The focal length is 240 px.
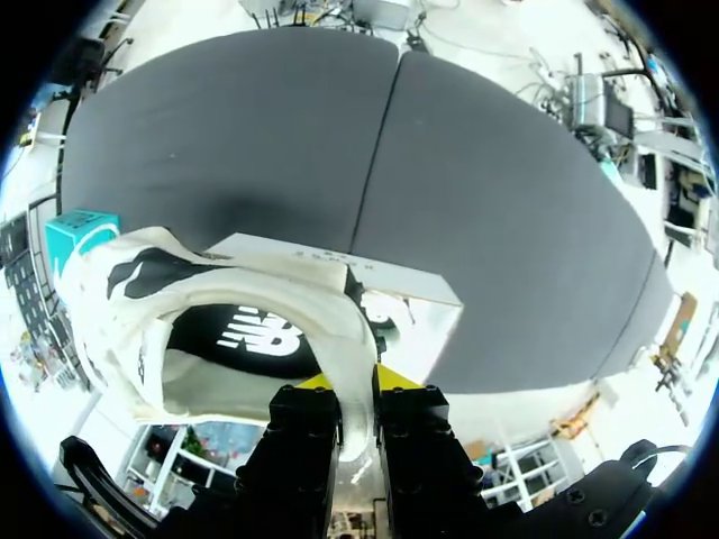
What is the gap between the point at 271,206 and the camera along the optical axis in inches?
13.95

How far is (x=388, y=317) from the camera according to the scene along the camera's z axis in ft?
1.050

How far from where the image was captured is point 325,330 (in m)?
0.092

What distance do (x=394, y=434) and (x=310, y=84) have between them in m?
0.415

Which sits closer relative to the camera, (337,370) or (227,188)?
(337,370)

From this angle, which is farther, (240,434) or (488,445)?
(488,445)

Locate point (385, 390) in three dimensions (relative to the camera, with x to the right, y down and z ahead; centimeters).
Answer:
(1.0, 4.5, 8.6)

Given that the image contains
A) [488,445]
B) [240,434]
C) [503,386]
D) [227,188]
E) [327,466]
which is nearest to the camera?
[327,466]

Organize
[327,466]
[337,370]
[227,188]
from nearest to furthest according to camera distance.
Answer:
[327,466] → [337,370] → [227,188]

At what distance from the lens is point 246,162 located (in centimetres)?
32.3

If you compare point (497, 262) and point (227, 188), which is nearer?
point (227, 188)

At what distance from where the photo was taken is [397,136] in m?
0.312

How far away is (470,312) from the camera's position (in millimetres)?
434

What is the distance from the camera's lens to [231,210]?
354mm

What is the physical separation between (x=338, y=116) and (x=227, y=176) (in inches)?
8.17

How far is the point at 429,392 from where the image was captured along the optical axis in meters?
0.084

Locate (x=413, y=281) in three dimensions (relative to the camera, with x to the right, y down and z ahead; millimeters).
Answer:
(82, 8, 353)

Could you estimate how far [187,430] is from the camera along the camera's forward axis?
5.660 ft

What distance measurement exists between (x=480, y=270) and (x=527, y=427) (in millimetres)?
3572

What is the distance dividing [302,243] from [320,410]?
13.01 inches

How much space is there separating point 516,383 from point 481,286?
40.2cm

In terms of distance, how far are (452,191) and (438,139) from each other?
8.7 centimetres

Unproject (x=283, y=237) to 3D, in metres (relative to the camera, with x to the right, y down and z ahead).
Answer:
(-0.126, -0.063, 0.376)
